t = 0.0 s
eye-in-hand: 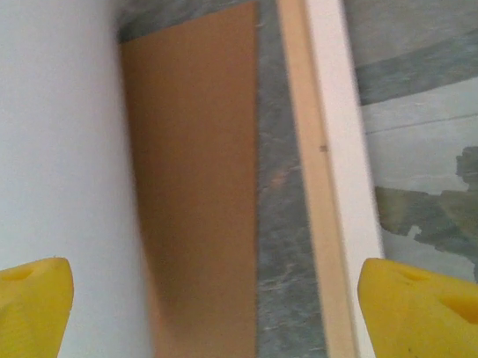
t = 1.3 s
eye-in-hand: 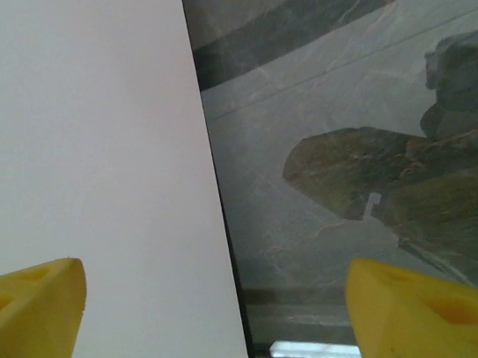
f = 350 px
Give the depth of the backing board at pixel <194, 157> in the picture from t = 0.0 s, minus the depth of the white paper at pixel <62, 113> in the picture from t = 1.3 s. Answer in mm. 153 mm
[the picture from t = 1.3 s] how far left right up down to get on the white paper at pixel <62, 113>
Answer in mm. left by 90 mm and up by 1 mm
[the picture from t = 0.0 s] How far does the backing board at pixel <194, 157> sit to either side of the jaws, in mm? left by 22 mm
